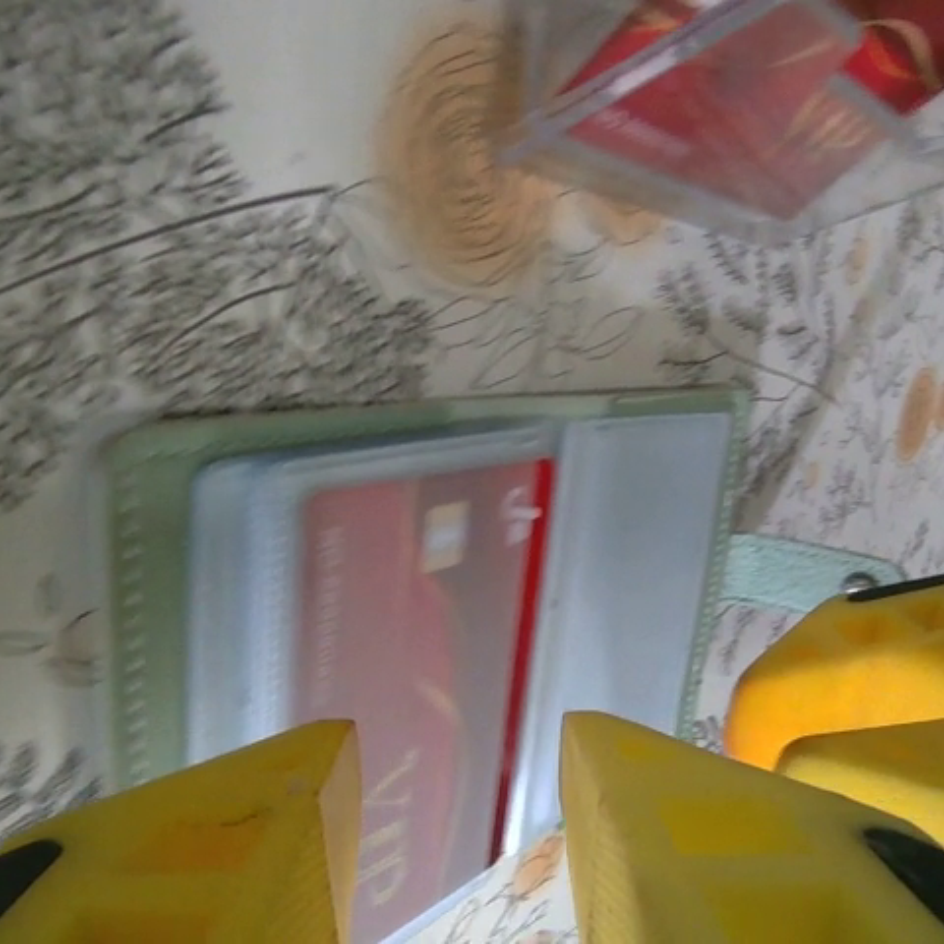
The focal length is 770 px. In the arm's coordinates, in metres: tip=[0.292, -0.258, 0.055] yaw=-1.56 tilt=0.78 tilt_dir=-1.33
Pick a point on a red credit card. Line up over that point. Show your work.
Red credit card: at (421, 630)
Where the gripper would land: (335, 672)
Error right in the image ≈ 0.017 m
Error up in the image ≈ 0.000 m
Image right, in the arm's axes = (cos(yaw), sin(yaw)) = (cos(-1.56), sin(-1.56)) = (0.011, -1.000)
Image up, in the arm's axes = (-sin(yaw), cos(yaw)) = (1.000, 0.011)
Move = error right × image right + error up × image up = 0.017 × (0.011, -1.000) + 0.000 × (1.000, 0.011) = (0.000, -0.017) m
Target = tip + move = (0.292, -0.258) + (0.000, -0.017) = (0.292, -0.275) m
Distance to move = √(0.000² + (-0.017)²) = 0.017 m
Lined up before the move (within 0.02 m)? 0.017 < 0.02, so yes
